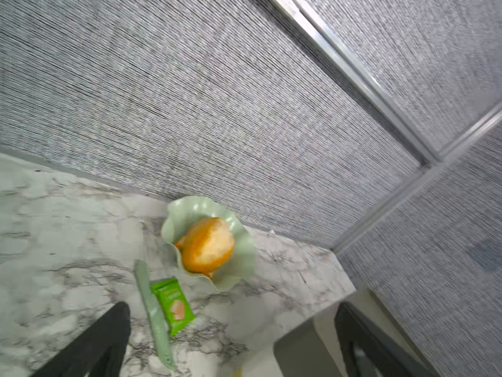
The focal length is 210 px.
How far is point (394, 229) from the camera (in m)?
0.772
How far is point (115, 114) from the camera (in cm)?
43.4
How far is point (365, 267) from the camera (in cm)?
81.0
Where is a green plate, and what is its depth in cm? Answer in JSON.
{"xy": [190, 208], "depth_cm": 49.7}
